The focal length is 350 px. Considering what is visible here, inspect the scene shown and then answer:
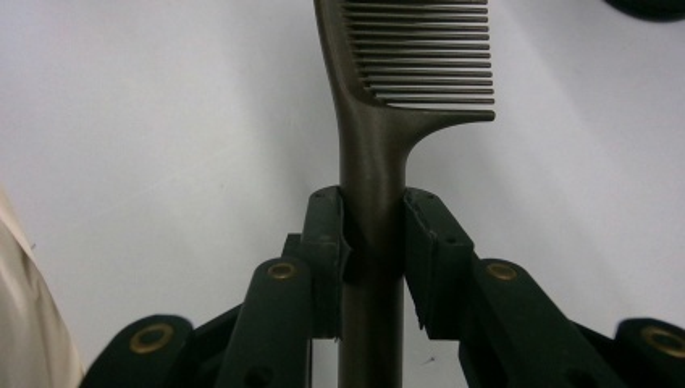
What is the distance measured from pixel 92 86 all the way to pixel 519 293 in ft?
0.594

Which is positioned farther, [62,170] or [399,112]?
[62,170]

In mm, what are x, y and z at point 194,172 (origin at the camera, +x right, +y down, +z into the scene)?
(-63, -9, 150)

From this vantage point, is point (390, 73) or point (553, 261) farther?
point (553, 261)

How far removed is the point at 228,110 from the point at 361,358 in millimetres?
118

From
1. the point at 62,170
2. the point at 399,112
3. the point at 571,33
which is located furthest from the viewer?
the point at 571,33

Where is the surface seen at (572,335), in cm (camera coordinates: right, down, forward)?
(3.4, 2.1, 5.1)

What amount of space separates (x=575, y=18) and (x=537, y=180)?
0.280ft

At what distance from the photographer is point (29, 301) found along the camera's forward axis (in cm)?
14.0

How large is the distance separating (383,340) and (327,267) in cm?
3.0

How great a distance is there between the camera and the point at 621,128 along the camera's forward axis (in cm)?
16.2

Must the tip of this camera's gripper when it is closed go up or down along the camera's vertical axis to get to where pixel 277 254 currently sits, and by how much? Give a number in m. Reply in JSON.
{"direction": "down", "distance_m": 0.019}

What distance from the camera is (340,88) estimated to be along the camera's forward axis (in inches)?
3.17

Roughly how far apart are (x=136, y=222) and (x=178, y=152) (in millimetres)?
34

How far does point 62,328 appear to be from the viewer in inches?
5.47

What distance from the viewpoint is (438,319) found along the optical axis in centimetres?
7.2

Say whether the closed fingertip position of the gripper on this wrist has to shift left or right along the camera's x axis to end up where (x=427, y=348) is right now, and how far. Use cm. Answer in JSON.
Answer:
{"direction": "right", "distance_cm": 2.6}

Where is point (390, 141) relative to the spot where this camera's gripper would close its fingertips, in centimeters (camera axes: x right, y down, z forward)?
(0.2, -1.8, -3.2)

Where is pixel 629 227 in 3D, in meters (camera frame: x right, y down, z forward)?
(0.128, 0.015, 0.155)

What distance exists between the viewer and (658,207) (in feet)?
0.514

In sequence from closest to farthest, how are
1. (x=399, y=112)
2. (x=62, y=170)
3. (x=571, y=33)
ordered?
1. (x=399, y=112)
2. (x=62, y=170)
3. (x=571, y=33)

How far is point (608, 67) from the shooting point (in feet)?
0.547

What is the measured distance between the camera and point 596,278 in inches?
5.92

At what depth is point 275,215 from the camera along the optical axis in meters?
0.149

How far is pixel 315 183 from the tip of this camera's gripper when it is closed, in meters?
0.045

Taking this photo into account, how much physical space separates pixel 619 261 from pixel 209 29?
210 mm

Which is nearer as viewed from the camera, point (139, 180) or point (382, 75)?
point (382, 75)
